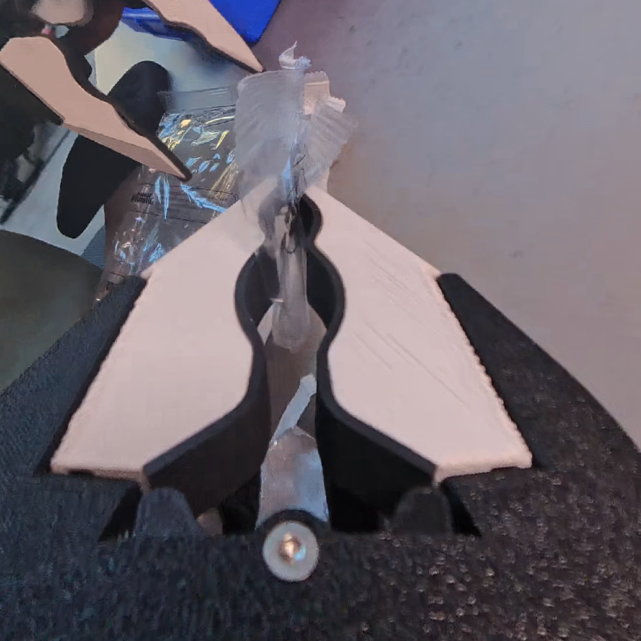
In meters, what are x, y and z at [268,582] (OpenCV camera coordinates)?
(-0.005, 0.025, 0.055)

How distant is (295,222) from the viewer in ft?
0.401

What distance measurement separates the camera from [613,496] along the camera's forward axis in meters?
0.068

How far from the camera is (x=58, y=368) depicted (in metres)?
0.077

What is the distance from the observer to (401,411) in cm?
7.5

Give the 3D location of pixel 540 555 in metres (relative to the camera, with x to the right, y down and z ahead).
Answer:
(0.024, 0.024, 0.062)

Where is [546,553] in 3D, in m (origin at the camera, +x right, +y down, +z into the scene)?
(0.025, 0.024, 0.062)

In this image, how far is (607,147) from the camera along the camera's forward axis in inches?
6.19

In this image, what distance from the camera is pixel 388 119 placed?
0.223 metres

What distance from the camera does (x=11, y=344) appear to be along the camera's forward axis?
32.3cm

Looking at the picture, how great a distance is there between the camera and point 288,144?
4.34 inches

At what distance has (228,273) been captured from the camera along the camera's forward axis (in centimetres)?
9.5
